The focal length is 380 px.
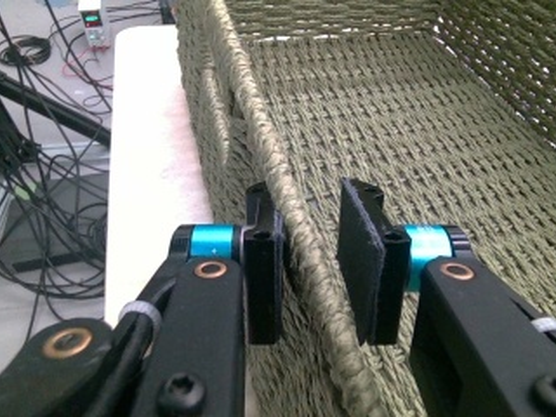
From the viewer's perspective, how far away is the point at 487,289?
0.226ft

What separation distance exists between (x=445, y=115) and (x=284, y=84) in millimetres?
134

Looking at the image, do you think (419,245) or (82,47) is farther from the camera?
(82,47)

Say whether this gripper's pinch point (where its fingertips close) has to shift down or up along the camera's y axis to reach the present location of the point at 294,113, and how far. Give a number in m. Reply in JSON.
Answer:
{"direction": "up", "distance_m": 0.075}

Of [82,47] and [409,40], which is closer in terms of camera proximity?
[409,40]

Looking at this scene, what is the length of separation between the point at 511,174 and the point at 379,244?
24.3 centimetres

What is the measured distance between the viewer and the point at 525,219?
0.248 meters

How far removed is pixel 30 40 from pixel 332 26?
5.472ft

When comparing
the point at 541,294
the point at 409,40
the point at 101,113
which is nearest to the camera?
the point at 541,294

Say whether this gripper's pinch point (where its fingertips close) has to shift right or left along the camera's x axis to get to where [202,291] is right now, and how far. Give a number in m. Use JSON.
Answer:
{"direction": "left", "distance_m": 0.023}

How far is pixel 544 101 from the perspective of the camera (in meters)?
0.294

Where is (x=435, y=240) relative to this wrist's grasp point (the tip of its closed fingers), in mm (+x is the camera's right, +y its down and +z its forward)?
(26, 5, -27)

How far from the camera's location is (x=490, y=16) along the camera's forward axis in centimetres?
32.3

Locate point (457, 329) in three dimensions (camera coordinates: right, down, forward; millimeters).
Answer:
(29, 20, 61)

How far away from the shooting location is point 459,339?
6.0cm

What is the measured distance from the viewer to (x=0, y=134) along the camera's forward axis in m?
0.946

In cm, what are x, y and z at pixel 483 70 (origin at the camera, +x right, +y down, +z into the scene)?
(18.4, -12.4, 33.5)

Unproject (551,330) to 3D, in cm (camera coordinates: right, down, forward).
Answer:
(4.6, 2.1, 6.3)

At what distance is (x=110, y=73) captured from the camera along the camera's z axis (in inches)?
56.56

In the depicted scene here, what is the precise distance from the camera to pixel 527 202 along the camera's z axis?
25.7 centimetres

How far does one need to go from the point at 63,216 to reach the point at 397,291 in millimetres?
1063

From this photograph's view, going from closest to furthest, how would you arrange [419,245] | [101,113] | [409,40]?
[419,245] → [409,40] → [101,113]

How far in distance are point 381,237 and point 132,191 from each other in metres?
0.218

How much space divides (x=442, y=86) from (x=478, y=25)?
68mm

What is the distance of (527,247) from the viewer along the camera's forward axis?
235 millimetres

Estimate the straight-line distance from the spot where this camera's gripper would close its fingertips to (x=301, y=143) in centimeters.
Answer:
16.7

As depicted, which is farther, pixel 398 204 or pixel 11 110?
pixel 11 110
